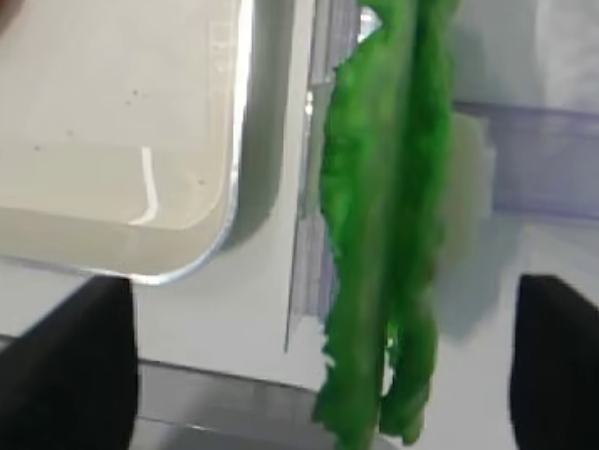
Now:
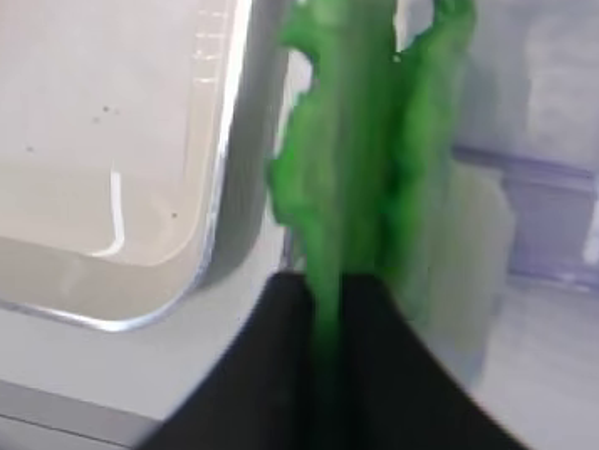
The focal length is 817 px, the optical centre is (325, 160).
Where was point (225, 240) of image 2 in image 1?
[248, 198]
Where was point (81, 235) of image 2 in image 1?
[120, 207]
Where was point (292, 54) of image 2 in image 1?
[294, 31]
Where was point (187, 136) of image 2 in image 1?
[206, 111]
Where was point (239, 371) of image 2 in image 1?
on the gripper
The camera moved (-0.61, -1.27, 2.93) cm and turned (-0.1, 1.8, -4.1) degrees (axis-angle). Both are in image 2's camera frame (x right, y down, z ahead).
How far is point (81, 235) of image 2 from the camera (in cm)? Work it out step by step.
Match in image 1: (120, 207)
Lens distortion: small
With the camera's turn undone = (120, 207) rotated by (0.1, -1.8, 4.1) degrees = (90, 190)
Disparity in y = 190 - 235 = -45 px
Pixels from centre = 190 - 160 = 30 px
Depth = (focal length * move down - pixels from centre * move ahead) / disparity = (817 * (-1.27) - 30 * 2.93) / (-45) = (-1037.59 - 87.9) / (-45) = -1125.49 / (-45) = 25.0 cm
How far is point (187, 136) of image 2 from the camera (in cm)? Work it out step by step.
Match in image 1: (206, 111)
Lens distortion: small
With the camera's turn undone = (206, 111) rotated by (0.1, -1.8, 4.1) degrees = (184, 100)
Disparity in y = 100 - 136 = -36 px
Pixels from centre = 100 - 160 = -60 px
Depth = (focal length * move down - pixels from centre * move ahead) / disparity = (817 * (-1.27) - (-60) * 2.93) / (-36) = (-1037.59 - (-175.8)) / (-36) = -861.79 / (-36) = 23.9 cm
